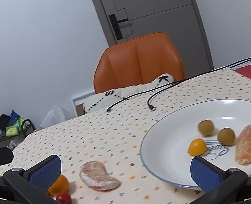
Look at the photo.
i need the depth for the surface at (118, 201) 24.9 cm
If I'm looking through this camera, how far away is the white plate located at (162, 138)? 31.9 cm
checking depth order, the kumquat located at (197, 147) or the surface at (127, 39) nearer the camera? the kumquat located at (197, 147)
Please compare the surface at (30, 191) and the surface at (86, 59) and say which is nearer to the camera. the surface at (30, 191)
Find the depth of the surface at (168, 154). 29.9 cm
Of the surface at (223, 192) and the surface at (68, 13), which is a longer way from the camera? the surface at (68, 13)
